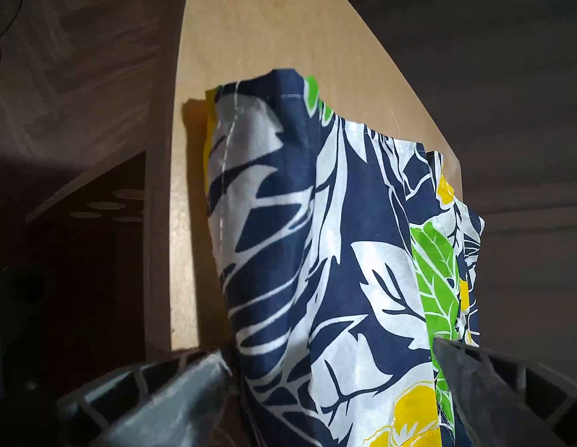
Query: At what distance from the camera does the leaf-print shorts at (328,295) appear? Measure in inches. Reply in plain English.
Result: Along the camera's viewing axis, the leaf-print shorts at (328,295) is 6.6in out.
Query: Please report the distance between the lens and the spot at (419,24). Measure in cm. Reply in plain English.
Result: The camera is separated from the spot at (419,24) by 120.9cm.
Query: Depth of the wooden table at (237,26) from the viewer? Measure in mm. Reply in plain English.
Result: Relative to the camera, the wooden table at (237,26) sits at a depth of 139mm.
